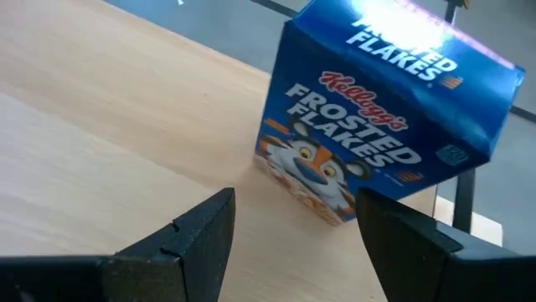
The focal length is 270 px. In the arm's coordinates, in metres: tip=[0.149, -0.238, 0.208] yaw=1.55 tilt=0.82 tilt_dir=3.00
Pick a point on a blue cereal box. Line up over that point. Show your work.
Blue cereal box: at (391, 92)
Spot straight below the gripper: (274, 230)
Gap right in the image ≈ 0.018 m
Gap up in the image ≈ 0.019 m
Image right, in the arm's axes = (cos(yaw), sin(yaw)) = (cos(1.55), sin(1.55)) = (0.021, 1.000)
Image up, in the arm's axes = (-sin(yaw), cos(yaw)) = (-1.000, 0.021)
Move = gap right * image right + gap up * image up = 0.018 * (0.021, 1.000) + 0.019 * (-1.000, 0.021) = (-0.019, 0.018) m
New position = tip + move = (0.149, -0.238) + (-0.019, 0.018) = (0.130, -0.220) m
Distance to move = sqrt((-0.019)^2 + 0.018^2) = 0.026 m
Lined up before moving (within 0.02 m)? 0.026 >= 0.02, so no
